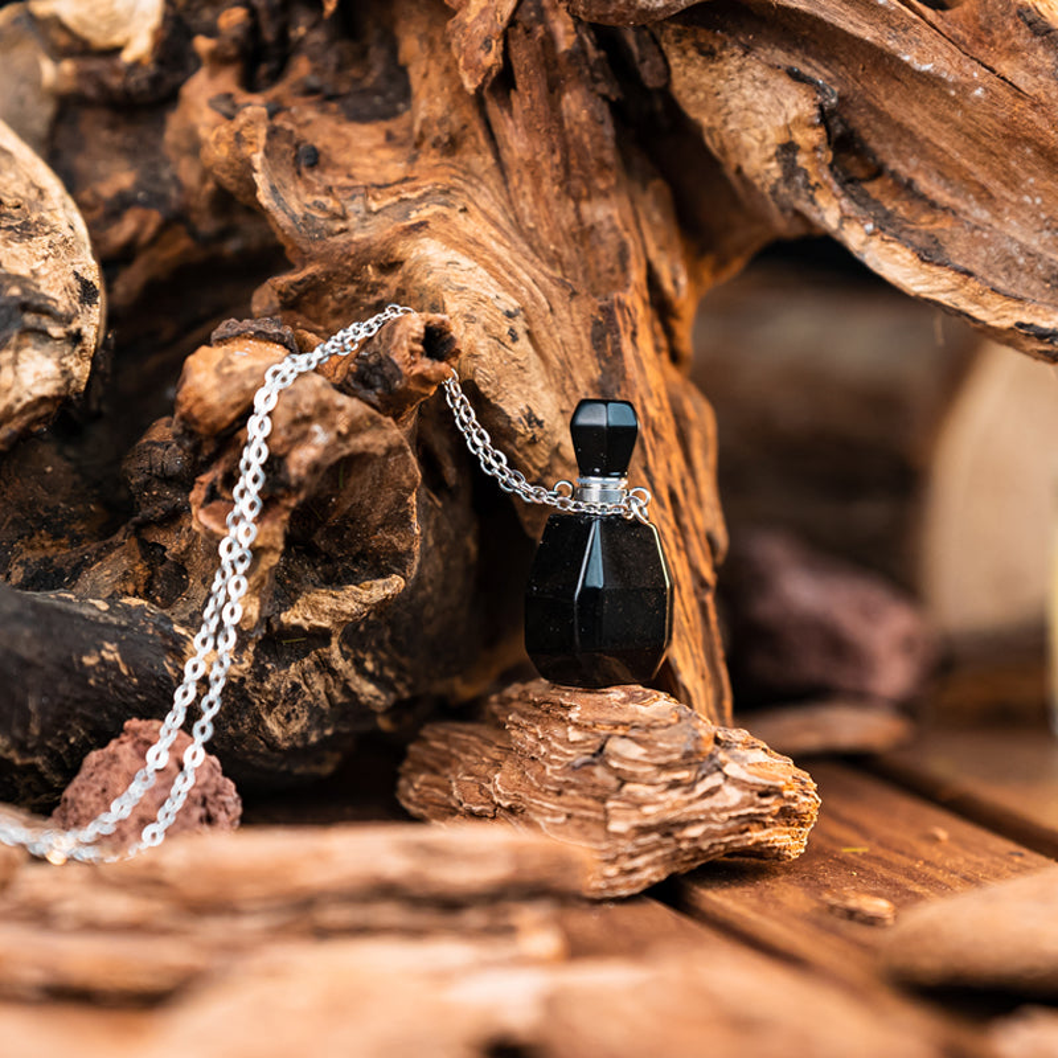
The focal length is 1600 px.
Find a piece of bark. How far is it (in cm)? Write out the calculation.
Location: (612, 779)
Opposite edges: (410, 751), (815, 811)
Size in pixels = sqrt((815 - 410)^2 + (811 - 751)^2) = 409 px
Real size ≈ 5.0 cm
Depth = focal length * real size / size in pixels = 1600 * 5.0 / 409 = 19.6 cm
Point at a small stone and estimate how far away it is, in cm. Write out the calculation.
Location: (820, 626)
Opposite edges: (722, 586), (929, 671)
Size in pixels = sqrt((929 - 722)^2 + (671 - 586)^2) = 224 px
Real size ≈ 4.6 cm
Depth = focal length * real size / size in pixels = 1600 * 4.6 / 224 = 32.9 cm
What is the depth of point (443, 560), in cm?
22.9
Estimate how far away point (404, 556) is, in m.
0.207
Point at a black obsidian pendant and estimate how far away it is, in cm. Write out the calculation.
Location: (599, 570)
Opposite edges: (594, 687), (605, 401)
Size in pixels = sqrt((605 - 594)^2 + (687 - 401)^2) = 286 px
Real size ≈ 3.7 cm
Depth = focal length * real size / size in pixels = 1600 * 3.7 / 286 = 20.7 cm
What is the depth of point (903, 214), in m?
0.223
